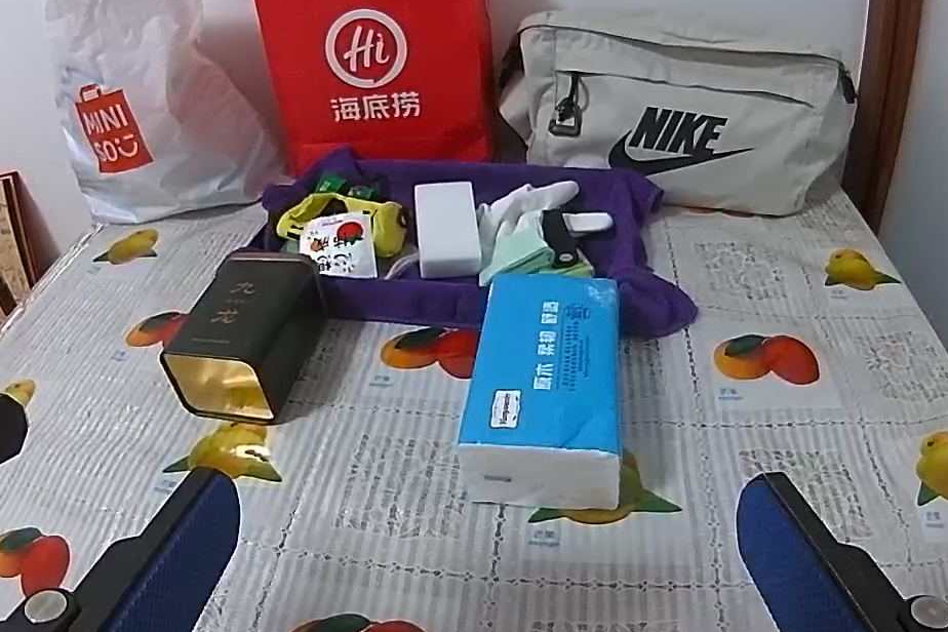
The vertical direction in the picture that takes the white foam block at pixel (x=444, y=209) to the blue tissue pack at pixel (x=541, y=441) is down.
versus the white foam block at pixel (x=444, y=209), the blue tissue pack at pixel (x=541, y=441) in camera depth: closer
